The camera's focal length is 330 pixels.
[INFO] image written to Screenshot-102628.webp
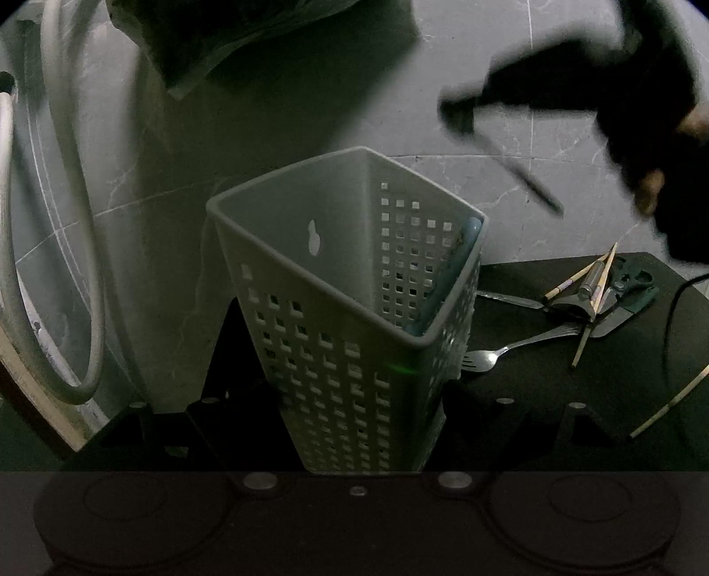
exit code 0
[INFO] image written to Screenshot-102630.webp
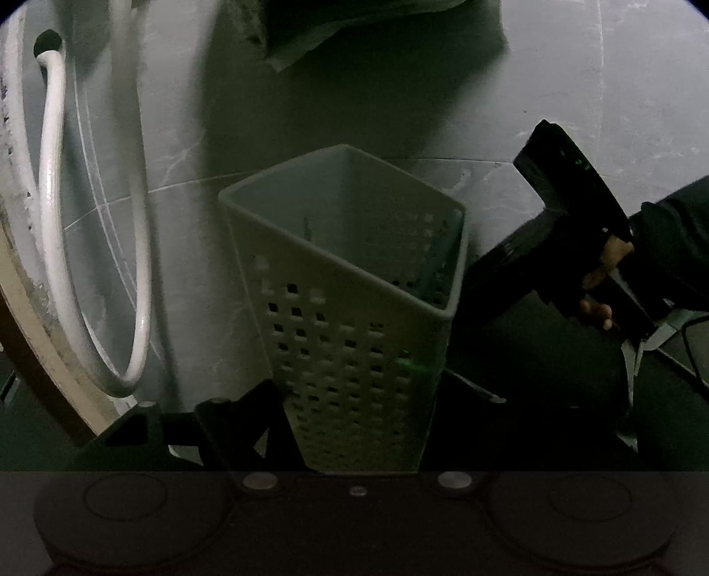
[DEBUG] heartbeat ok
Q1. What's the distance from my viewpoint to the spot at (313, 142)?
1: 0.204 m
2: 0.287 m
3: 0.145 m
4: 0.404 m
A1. 2: 0.287 m

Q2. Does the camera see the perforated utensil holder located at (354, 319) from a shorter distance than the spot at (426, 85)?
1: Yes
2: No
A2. 1: Yes

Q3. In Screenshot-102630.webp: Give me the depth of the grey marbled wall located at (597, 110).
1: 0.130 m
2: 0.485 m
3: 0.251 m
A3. 3: 0.251 m

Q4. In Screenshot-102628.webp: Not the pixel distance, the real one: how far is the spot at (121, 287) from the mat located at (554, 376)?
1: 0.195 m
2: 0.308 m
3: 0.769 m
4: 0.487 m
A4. 4: 0.487 m

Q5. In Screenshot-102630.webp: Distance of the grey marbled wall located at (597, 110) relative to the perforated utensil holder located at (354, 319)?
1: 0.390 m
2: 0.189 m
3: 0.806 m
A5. 1: 0.390 m

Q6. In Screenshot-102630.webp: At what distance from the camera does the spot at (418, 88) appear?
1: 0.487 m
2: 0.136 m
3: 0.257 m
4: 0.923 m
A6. 3: 0.257 m

